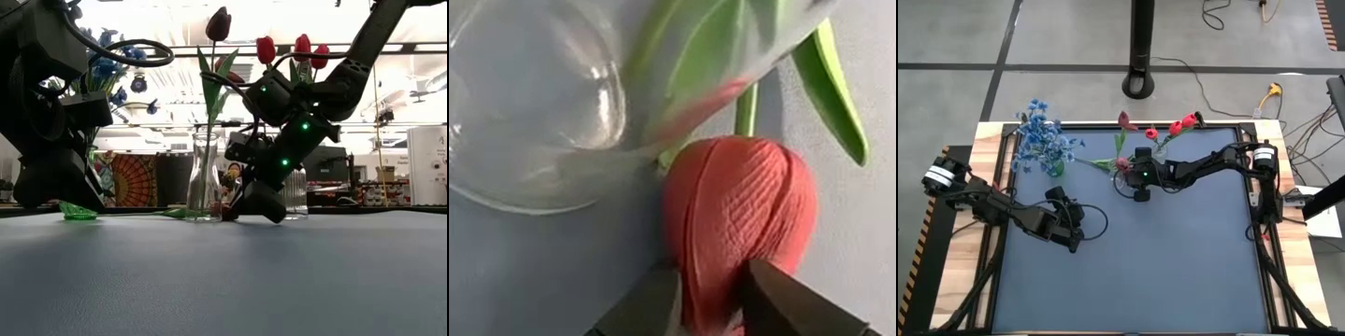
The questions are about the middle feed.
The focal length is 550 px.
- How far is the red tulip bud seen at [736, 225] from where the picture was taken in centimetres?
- Close to 10.4 centimetres.
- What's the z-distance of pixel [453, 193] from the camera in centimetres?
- Maybe 10.2 centimetres.
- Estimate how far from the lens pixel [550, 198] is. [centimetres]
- Its depth is about 11.2 centimetres.
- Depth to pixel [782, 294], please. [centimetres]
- It's 8.6 centimetres away.
